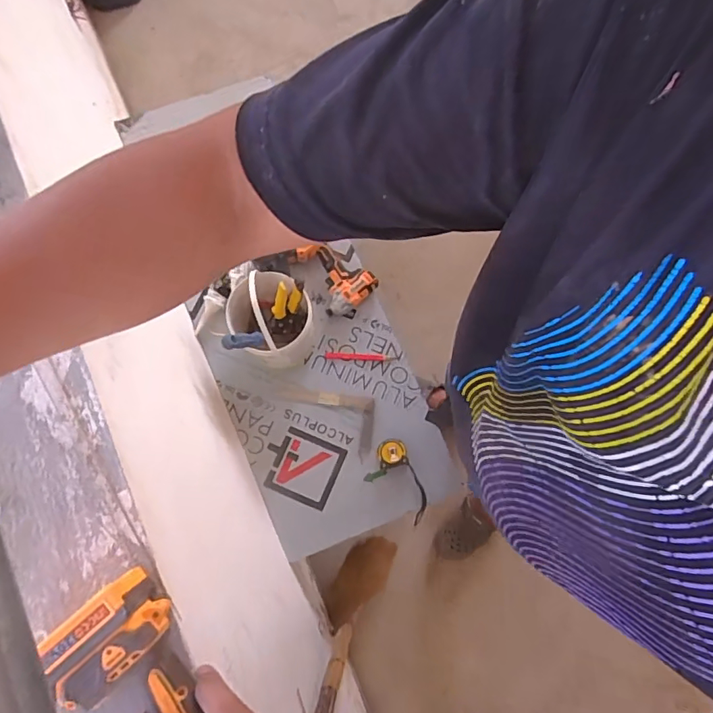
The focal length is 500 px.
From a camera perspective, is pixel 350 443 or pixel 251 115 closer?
pixel 251 115

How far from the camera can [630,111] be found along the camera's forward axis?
201 millimetres

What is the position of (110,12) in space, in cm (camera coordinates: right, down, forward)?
(-88.6, -123.8, 180.7)

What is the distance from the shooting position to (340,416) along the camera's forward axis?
3.818 feet

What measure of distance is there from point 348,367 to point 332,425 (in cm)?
14.3

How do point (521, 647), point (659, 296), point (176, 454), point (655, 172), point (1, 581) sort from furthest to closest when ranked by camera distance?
point (521, 647)
point (176, 454)
point (1, 581)
point (659, 296)
point (655, 172)

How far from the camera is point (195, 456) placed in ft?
2.931

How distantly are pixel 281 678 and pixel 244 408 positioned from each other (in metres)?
0.561

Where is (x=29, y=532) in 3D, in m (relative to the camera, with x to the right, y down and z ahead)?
(-0.321, 0.173, 0.493)

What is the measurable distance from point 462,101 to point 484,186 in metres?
0.044

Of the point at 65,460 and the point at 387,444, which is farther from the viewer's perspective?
the point at 387,444

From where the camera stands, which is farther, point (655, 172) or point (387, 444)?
point (387, 444)

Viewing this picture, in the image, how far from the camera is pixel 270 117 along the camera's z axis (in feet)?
0.878

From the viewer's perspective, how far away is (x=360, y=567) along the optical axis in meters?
1.416

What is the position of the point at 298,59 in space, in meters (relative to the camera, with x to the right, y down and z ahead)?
(-0.197, -1.015, 1.713)

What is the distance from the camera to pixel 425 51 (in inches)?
9.28

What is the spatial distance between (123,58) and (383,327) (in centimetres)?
121.1

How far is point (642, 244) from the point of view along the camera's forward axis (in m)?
0.231

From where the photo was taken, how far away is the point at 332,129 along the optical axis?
25.0 cm

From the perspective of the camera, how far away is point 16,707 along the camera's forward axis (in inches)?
9.63

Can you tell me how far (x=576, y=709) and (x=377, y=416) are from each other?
0.953 m

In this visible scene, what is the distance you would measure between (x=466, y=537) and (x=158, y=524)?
943 millimetres

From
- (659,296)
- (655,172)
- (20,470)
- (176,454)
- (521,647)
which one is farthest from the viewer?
(521,647)
